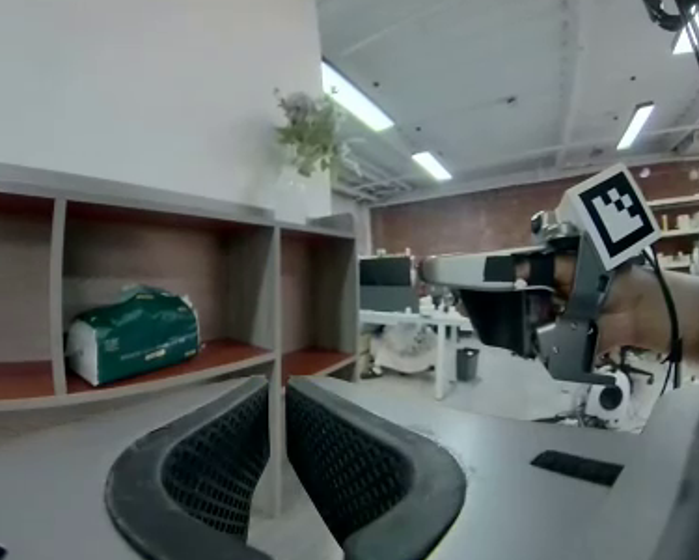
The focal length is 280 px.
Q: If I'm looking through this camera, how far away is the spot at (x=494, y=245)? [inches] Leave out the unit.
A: 174.7
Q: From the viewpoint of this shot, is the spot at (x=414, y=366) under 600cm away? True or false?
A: true
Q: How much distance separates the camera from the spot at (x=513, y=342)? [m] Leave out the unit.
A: 0.275
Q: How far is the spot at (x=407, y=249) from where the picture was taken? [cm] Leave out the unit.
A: 486.6
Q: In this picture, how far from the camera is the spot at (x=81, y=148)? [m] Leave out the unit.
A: 0.255
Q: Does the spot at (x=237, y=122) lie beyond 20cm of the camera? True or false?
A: true
